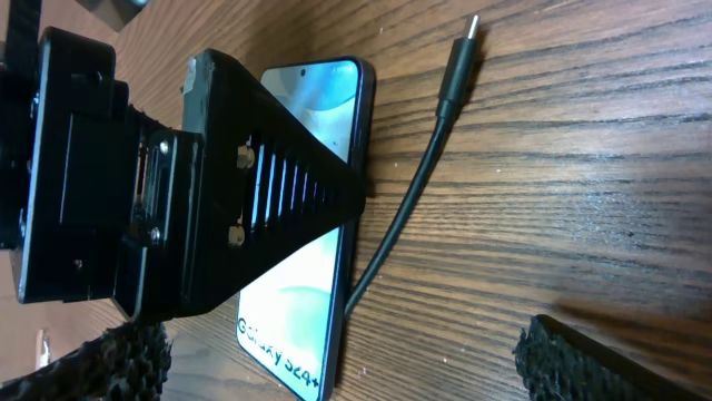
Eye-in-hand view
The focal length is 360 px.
The phone at <293, 301>: nearer than 110 millimeters to the end effector's fingertips? Yes or no? yes
